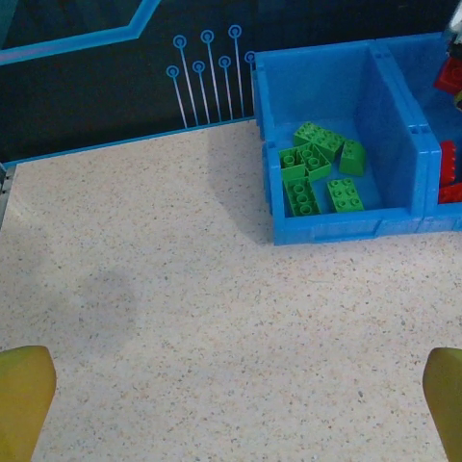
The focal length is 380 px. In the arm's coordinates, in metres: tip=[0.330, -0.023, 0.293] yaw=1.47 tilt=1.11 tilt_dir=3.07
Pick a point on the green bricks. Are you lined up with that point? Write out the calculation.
Green bricks: pixel (318, 168)
Spot straight below the gripper: below the image
Error right in the image ≈ 0.083 m
Error up in the image ≈ 0.312 m
Image right, in the arm's axes = (cos(yaw), sin(yaw)) = (cos(1.47), sin(1.47)) = (0.101, 0.995)
Image up, in the arm's axes = (-sin(yaw), cos(yaw)) = (-0.995, 0.101)
Move = error right * image right + error up * image up = 0.083 * (0.101, 0.995) + 0.312 * (-0.995, 0.101) = (-0.302, 0.114) m
Goal = tip + move = (0.330, -0.023) + (-0.302, 0.114) = (0.028, 0.091) m
Length of the move = sqrt((-0.302)^2 + 0.114^2) = 0.323 m
Lined up (within 0.02 m)? 0.323 >= 0.02, so no
